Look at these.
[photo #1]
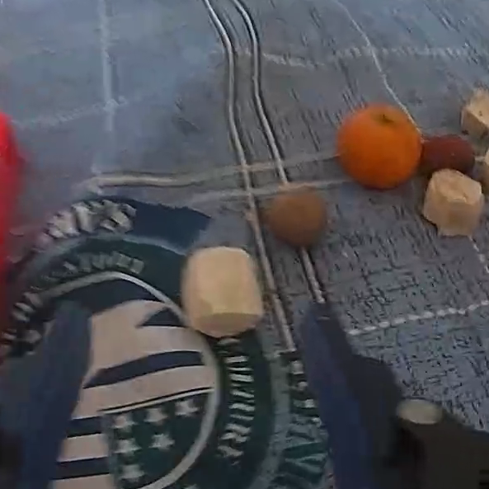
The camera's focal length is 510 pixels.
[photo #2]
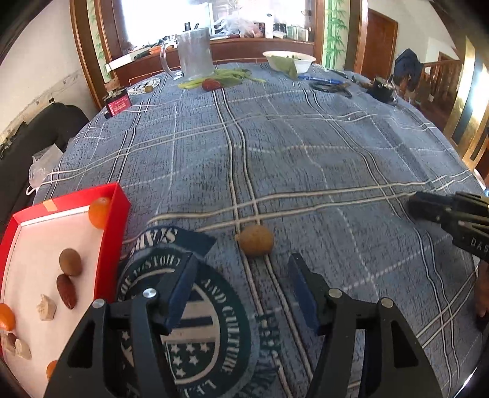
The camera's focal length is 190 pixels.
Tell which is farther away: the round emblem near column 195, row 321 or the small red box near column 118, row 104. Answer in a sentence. I think the small red box.
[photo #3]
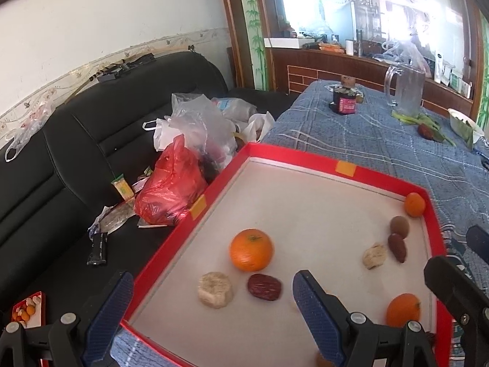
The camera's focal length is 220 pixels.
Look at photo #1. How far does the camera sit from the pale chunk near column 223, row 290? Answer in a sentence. I'd estimate 0.159 meters.
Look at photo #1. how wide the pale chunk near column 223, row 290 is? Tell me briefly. The pale chunk near column 223, row 290: about 0.026 meters.
